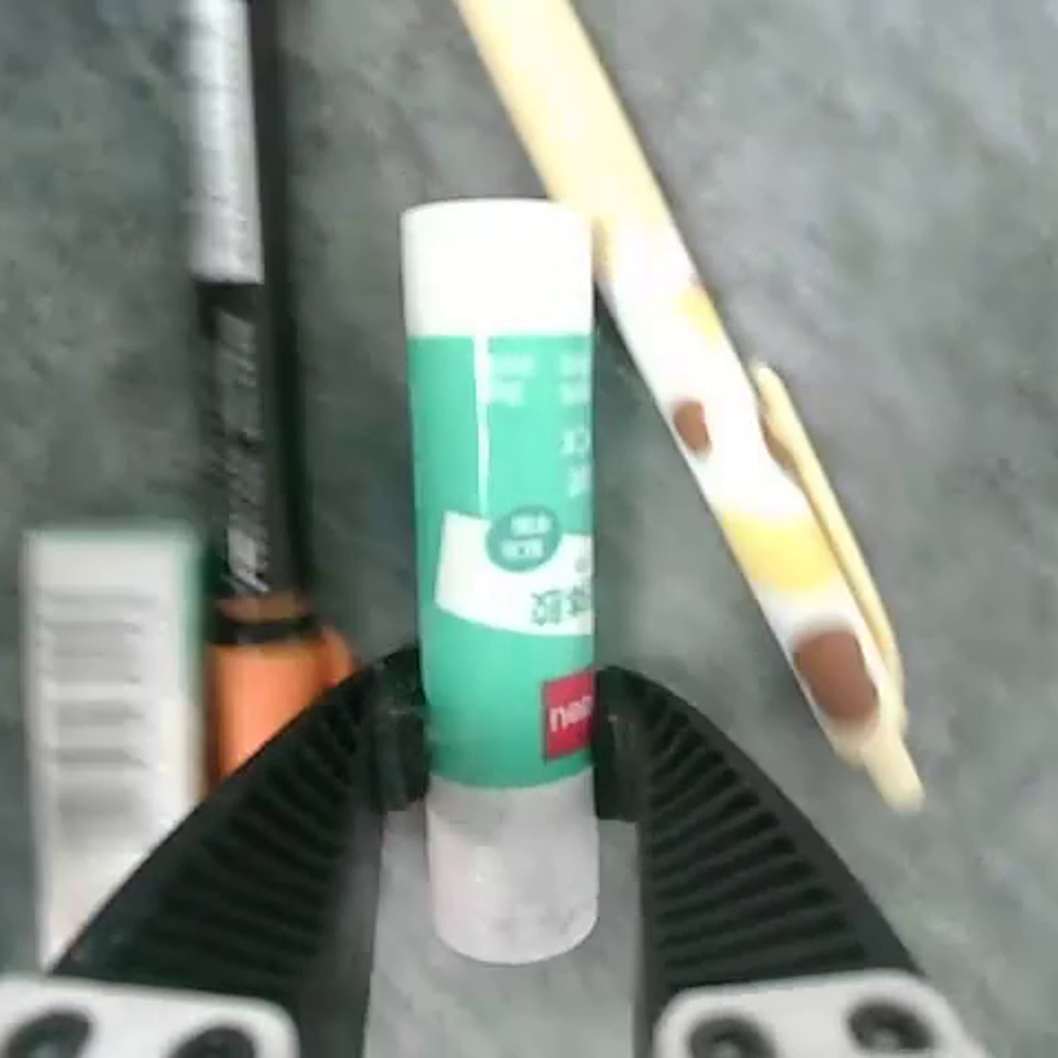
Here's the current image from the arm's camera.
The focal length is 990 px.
What's the end-to-end length of the green glue stick, in m?
=> Approximately 0.082m.
How wide is the green glue stick, so I know how far to open the claw, in m?
=> Approximately 0.019m.
Taking depth into account, what's the distance between the green glue stick at (499, 508) and the yellow pen at (691, 422), in m?
=> Approximately 0.027m.
